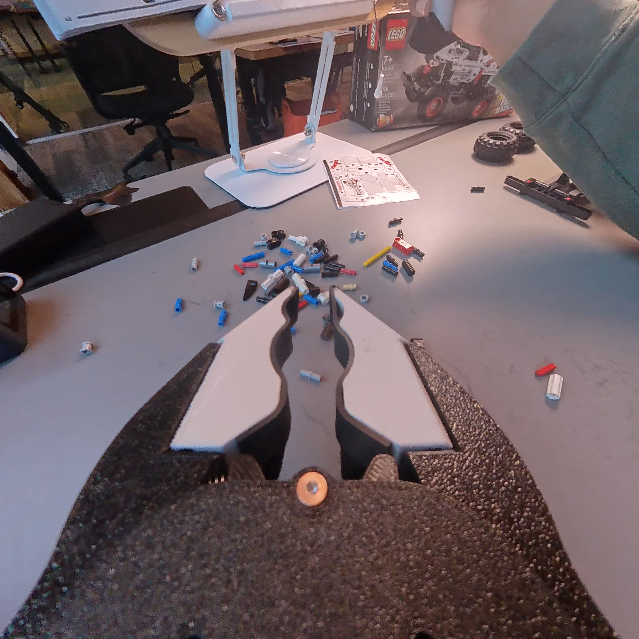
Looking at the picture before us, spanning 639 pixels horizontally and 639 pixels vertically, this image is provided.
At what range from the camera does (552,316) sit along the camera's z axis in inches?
8.67

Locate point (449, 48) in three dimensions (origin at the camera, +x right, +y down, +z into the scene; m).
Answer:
(0.197, -0.411, 0.406)

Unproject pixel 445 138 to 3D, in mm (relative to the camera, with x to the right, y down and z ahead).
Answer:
(212, -304, 450)

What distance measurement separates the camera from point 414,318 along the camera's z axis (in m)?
0.23

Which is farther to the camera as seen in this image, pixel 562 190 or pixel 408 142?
pixel 408 142

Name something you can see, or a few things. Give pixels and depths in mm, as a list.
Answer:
- sticker sheet (370, 181): 364 mm
- black beam assembly (546, 197): 309 mm
- grey pin (310, 375): 193 mm
- grey table (484, 311): 227 mm
- red pin (544, 369): 188 mm
- white connector (553, 386): 178 mm

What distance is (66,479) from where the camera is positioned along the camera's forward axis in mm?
162

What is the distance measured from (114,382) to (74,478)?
6.2 cm

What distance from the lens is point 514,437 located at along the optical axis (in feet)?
0.55

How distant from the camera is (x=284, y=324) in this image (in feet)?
0.34

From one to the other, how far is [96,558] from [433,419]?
0.242 ft

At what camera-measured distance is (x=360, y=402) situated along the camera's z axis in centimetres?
7.5

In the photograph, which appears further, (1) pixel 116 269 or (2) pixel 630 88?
(1) pixel 116 269

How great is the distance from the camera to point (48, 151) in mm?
2334

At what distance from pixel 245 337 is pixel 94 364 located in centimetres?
19.0

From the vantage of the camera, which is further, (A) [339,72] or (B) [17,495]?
(A) [339,72]

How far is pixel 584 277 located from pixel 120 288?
43.8 cm

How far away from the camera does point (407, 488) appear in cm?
5.2
